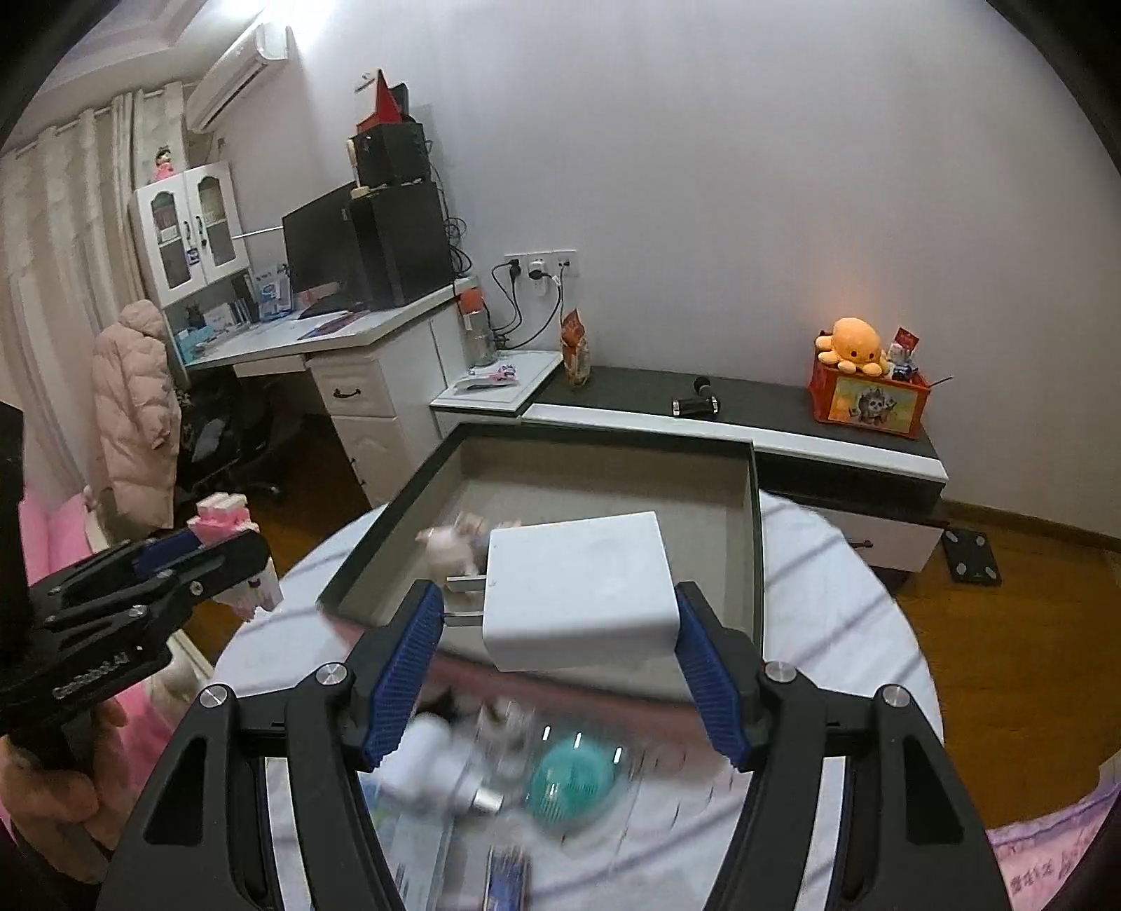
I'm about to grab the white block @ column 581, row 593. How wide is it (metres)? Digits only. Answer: 0.047
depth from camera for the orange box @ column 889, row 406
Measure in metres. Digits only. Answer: 0.857
